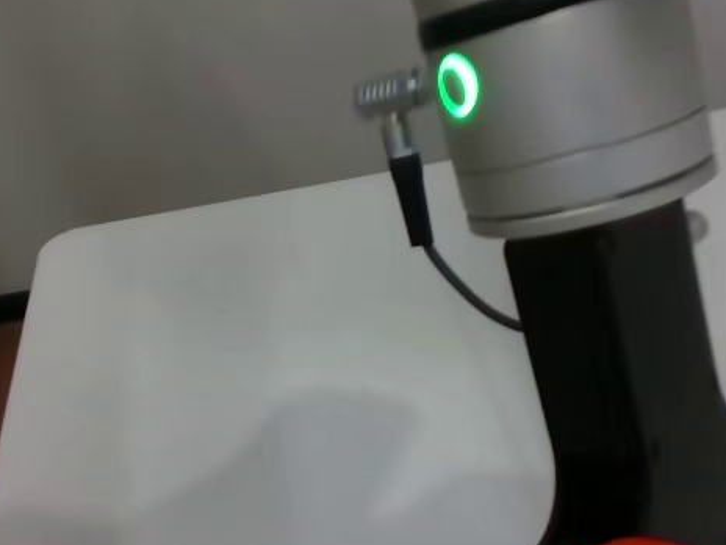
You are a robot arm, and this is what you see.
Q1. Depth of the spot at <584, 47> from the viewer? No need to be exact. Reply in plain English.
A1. The spot at <584, 47> sits about 23cm away.

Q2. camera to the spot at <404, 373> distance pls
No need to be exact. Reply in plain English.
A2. 52cm from the camera.

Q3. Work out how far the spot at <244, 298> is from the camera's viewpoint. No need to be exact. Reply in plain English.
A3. About 60cm from the camera.

